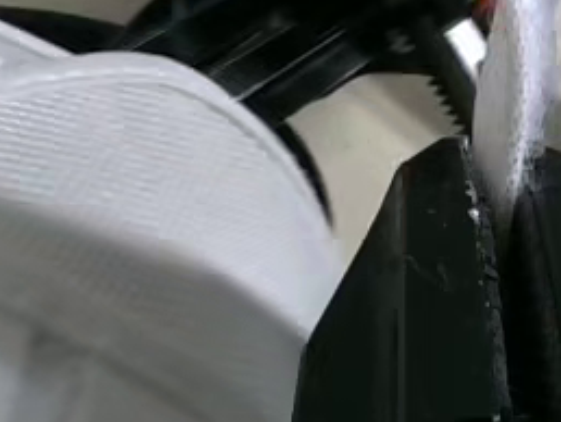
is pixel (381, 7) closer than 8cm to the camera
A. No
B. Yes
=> A
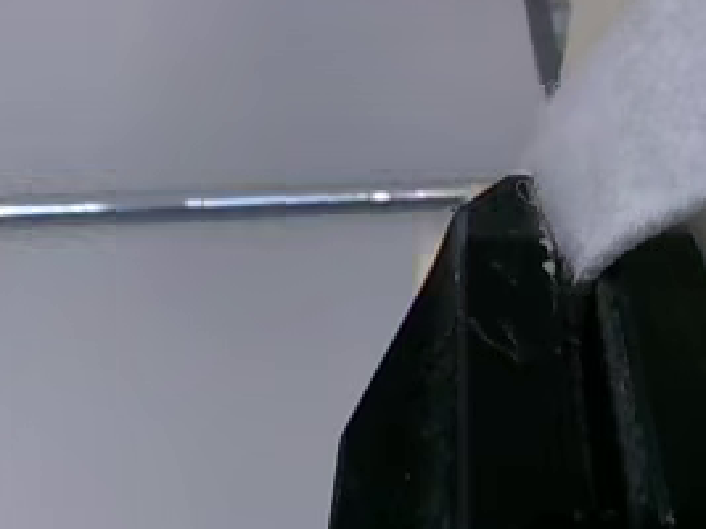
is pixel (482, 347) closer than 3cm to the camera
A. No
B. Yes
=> A
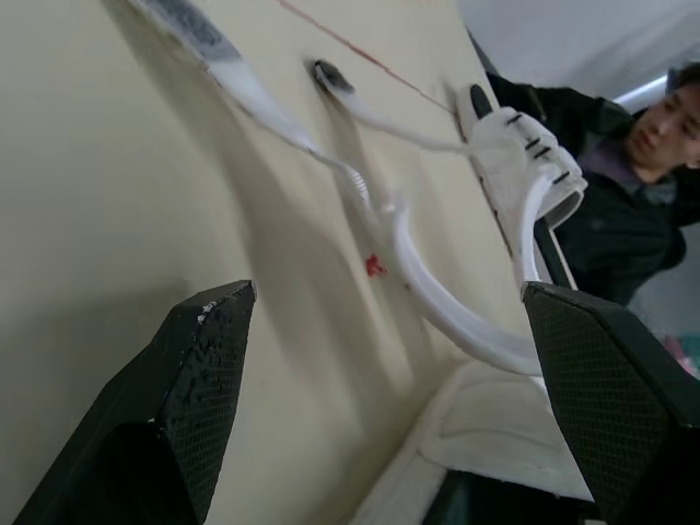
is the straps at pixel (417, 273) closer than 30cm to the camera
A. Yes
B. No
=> A
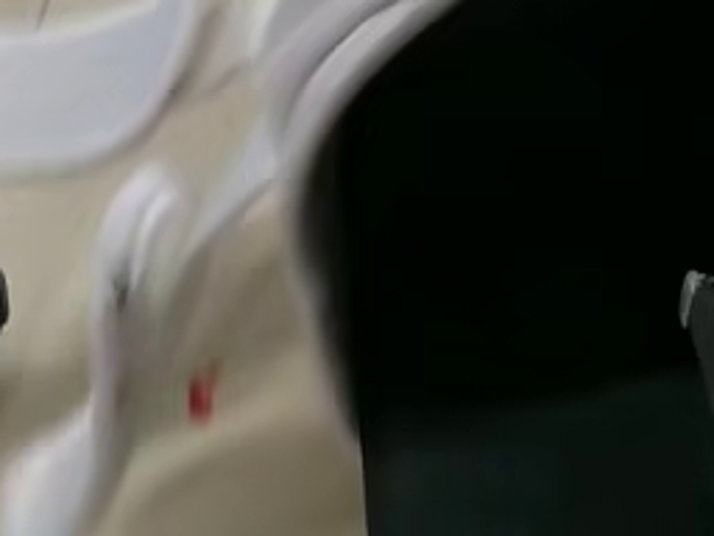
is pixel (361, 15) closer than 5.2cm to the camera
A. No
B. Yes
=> A
